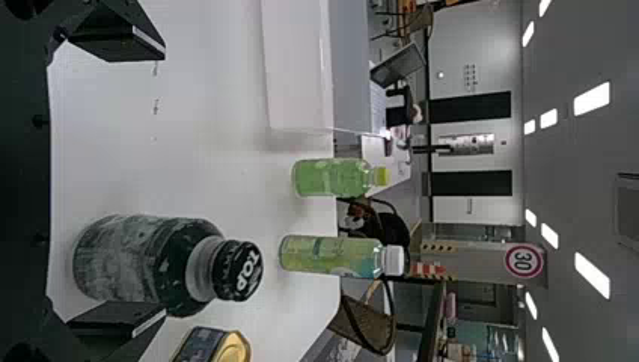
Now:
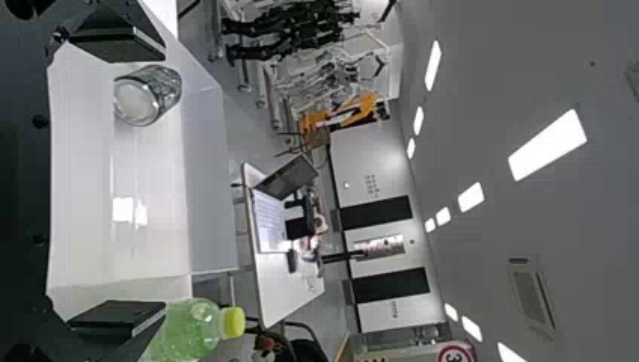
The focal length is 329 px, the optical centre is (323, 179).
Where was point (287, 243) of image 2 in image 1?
[385, 129]
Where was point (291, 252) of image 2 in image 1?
[388, 138]
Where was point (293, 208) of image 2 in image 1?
[394, 97]
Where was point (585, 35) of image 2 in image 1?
out of view
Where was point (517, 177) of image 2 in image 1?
out of view
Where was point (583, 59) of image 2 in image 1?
out of view
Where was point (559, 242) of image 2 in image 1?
out of view
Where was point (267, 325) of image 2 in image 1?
[366, 195]
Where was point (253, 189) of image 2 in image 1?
[363, 76]
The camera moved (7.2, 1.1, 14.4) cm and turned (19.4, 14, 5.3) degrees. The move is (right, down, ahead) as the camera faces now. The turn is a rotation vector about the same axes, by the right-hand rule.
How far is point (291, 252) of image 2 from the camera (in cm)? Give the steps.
Same point in image 1: (388, 138)
Lens distortion: small
Without the rotation = (388, 138) rotated by (-19.4, -14, -5.3) degrees = (308, 249)
Disparity in x = 308 - 291 = 17 px
Pixels from centre = 308 - 323 = -15 px
Depth = (focal length · move right - pixels from centre · move ahead) / disparity = (329 · 7.2 - (-15) · 14.4) / 17 = (2368.8 - (-216)) / 17 = 2584.8 / 17 = 152.0 cm
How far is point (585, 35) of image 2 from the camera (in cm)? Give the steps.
Same point in image 1: out of view, so can't triangulate
Estimated depth ≈ 220.6 cm
